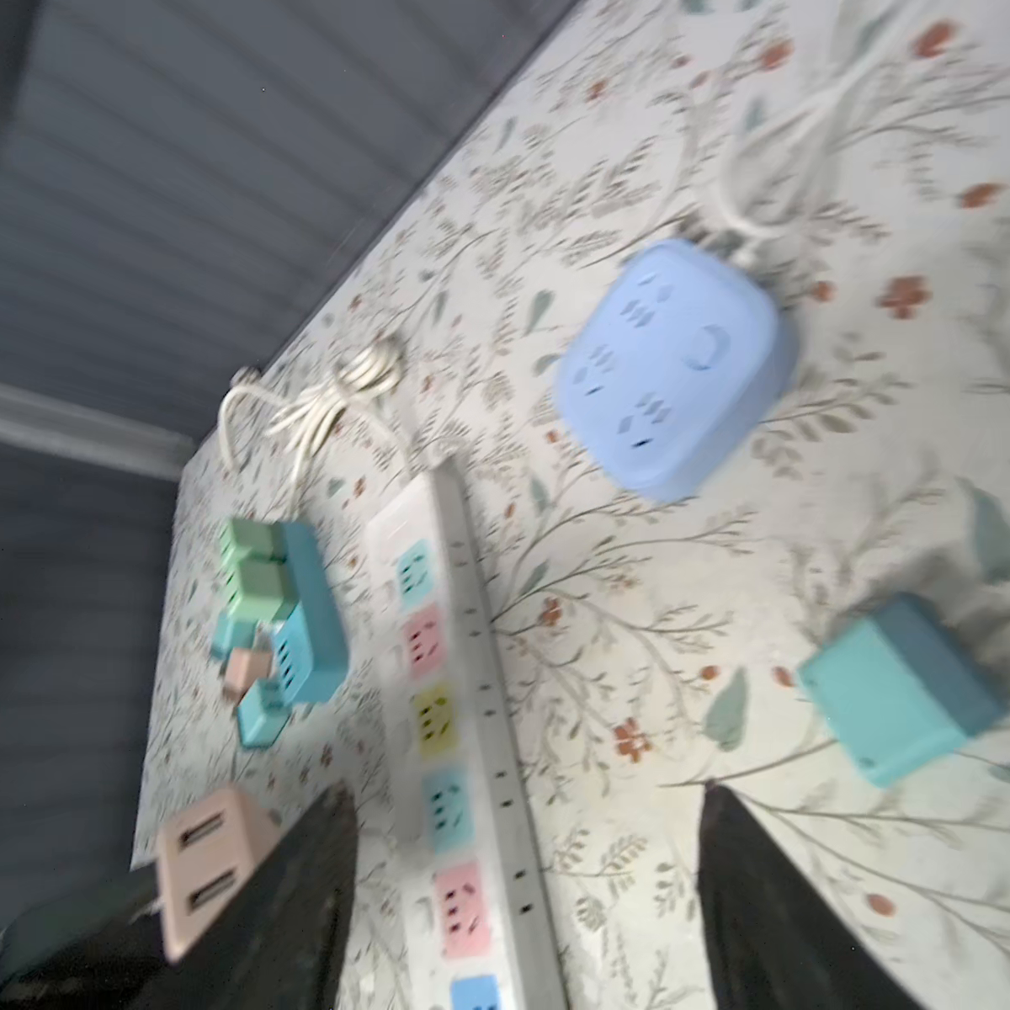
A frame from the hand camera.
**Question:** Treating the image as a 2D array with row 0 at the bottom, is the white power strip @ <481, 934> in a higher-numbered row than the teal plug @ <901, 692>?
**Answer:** no

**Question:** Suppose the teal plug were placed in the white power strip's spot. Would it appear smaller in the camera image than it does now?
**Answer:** yes

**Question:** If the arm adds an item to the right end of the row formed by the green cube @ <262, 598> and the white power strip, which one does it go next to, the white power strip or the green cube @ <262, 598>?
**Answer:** the white power strip

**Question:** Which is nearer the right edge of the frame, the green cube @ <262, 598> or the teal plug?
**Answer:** the teal plug

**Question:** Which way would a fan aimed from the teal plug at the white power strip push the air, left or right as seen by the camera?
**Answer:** left

